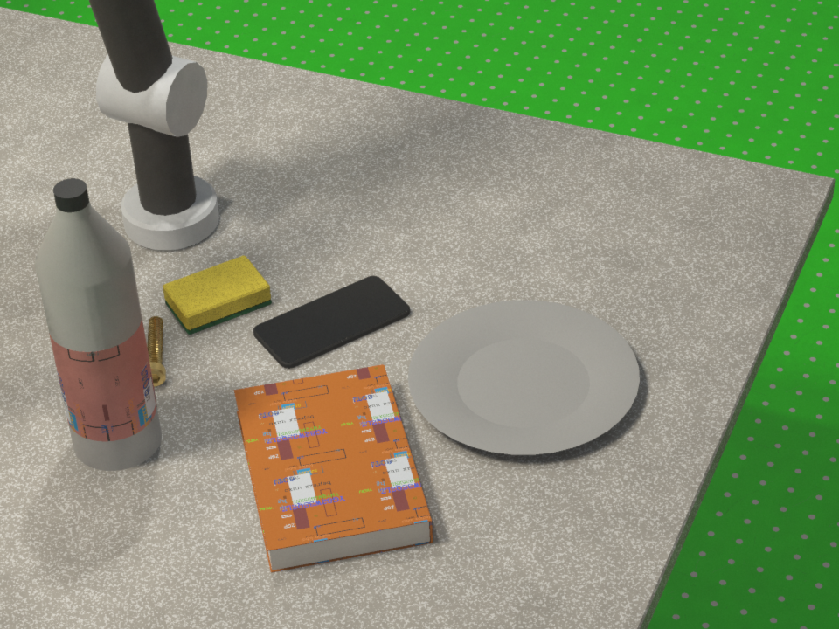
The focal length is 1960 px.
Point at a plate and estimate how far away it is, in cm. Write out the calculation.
Pixel: (523, 376)
Edges: (408, 377), (639, 377)
Size in the image = 639 - 408 = 231 px
Actual size ≈ 23.2 cm
Distance from the camera = focal length · actual size / size in the image = 1960 · 23.2 / 231 = 196.8 cm
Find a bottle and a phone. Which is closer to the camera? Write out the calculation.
Bottle: at (97, 335), depth ≈ 180.1 cm
Phone: at (330, 321), depth ≈ 206.0 cm
Depths: 180.1 < 206.0
Closer: bottle
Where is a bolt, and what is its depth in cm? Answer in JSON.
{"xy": [156, 349], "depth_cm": 202.0}
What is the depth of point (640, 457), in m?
1.900
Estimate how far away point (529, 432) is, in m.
1.920
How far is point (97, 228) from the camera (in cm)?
176.3
